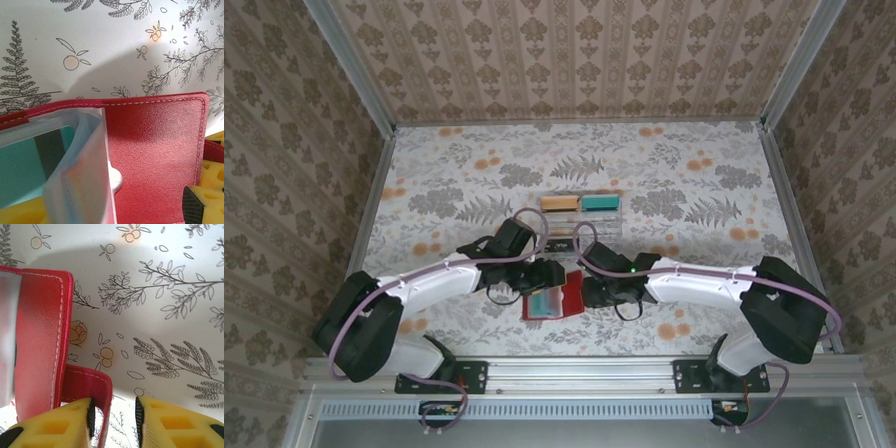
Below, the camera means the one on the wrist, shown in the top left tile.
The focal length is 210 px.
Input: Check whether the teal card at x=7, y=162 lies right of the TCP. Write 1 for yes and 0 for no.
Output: 0
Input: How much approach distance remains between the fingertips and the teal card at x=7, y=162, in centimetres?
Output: 0.7cm
